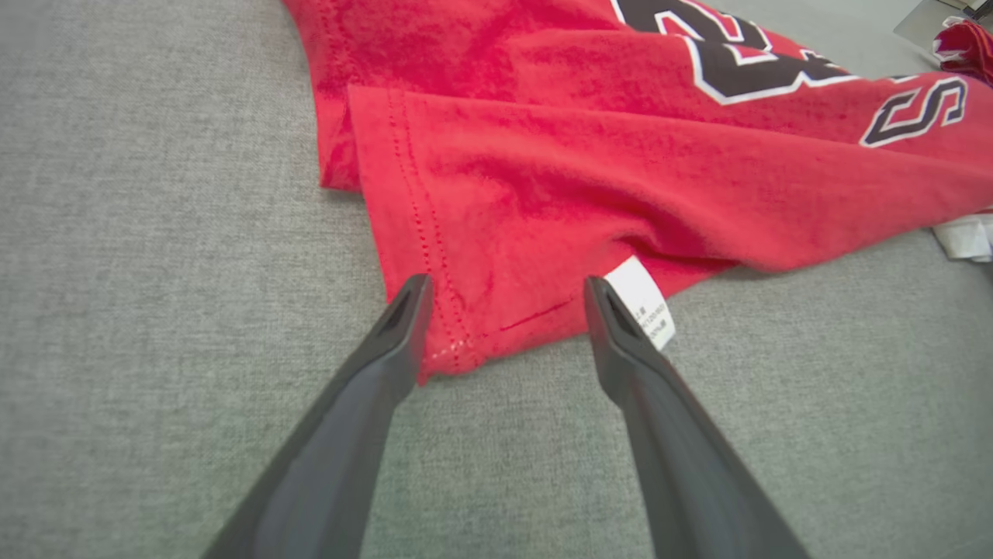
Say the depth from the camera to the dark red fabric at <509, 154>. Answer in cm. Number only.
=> 12.4
